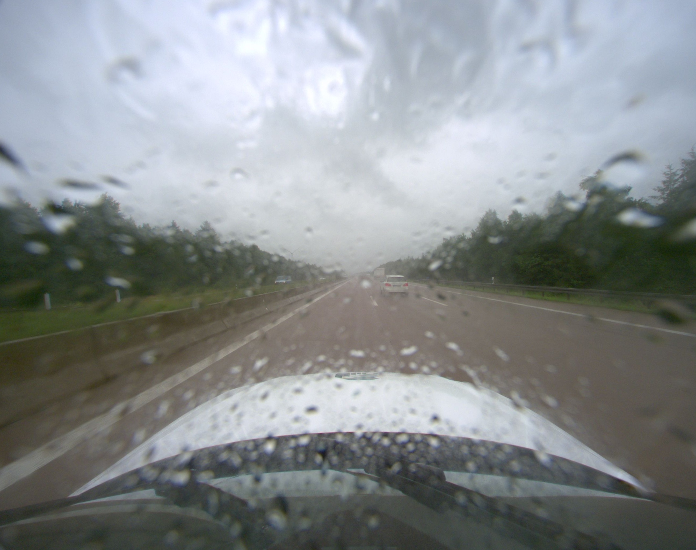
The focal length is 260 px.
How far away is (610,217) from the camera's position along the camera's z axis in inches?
1216

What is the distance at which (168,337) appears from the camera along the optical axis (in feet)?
17.3

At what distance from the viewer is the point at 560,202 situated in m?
38.9

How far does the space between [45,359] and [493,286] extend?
25.2m

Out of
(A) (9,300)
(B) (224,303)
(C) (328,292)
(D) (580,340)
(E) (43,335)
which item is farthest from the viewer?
(A) (9,300)

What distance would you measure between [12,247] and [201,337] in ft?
166

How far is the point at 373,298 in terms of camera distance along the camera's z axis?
17017mm

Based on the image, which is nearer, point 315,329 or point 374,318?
point 315,329

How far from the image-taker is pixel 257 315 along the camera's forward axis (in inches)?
379

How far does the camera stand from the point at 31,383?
308 centimetres

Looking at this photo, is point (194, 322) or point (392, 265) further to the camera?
point (392, 265)

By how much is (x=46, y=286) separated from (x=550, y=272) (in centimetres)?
7202

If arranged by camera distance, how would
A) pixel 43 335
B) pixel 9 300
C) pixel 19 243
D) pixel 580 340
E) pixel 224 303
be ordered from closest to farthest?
pixel 43 335, pixel 580 340, pixel 224 303, pixel 9 300, pixel 19 243

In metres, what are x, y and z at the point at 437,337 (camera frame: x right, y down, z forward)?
(2.08, 1.54, 6.39)

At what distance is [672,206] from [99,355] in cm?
4028

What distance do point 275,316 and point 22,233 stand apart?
50.7m

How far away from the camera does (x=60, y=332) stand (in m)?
3.56

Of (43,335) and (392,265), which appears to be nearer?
(43,335)

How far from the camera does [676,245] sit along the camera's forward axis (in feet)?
72.5

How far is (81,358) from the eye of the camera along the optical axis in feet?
11.9

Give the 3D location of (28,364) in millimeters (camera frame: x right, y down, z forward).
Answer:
(-3841, 1062, 3080)

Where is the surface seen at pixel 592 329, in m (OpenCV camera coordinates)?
(6.42, 1.48, 6.98)

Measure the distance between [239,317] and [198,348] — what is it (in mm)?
2747
